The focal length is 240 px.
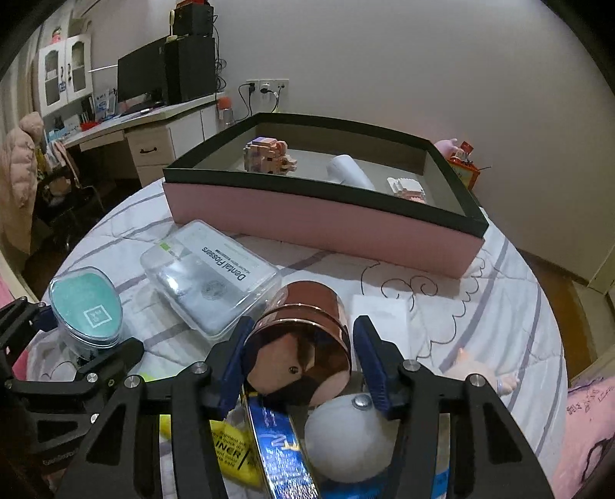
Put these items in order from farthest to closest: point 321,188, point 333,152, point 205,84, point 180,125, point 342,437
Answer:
point 205,84
point 180,125
point 333,152
point 321,188
point 342,437

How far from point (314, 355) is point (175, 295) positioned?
8.9 centimetres

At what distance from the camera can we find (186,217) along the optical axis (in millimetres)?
201

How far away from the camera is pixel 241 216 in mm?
186

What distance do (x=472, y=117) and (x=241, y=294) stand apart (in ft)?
4.725

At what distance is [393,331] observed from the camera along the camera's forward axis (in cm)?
12.3

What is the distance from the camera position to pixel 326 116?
1.089m

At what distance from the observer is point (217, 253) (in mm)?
140

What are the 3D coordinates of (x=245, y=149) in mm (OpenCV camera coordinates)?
(-63, -125, 234)

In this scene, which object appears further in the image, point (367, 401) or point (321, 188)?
point (321, 188)

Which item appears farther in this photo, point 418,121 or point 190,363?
point 418,121

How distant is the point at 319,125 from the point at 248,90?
3.556 feet

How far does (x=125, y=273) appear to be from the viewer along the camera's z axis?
159 mm

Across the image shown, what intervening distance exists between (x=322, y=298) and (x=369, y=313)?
3.5 cm

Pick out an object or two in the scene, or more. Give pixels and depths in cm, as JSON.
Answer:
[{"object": "white fluffy ball", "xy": [346, 441], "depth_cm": 6.6}, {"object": "pink black-rimmed box", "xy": [318, 227], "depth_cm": 17.7}, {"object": "small white-pink block model", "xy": [408, 189], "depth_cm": 21.3}, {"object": "blue foil pack", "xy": [280, 441], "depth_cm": 8.0}, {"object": "rose-gold cylindrical tin", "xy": [303, 338], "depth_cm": 8.9}, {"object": "white roll", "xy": [349, 171], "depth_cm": 17.8}]

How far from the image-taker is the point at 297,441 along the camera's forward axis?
0.269 ft

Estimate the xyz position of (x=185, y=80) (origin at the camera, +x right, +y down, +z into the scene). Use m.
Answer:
(-0.554, -0.863, 0.767)

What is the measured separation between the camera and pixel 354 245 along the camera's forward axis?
0.592ft
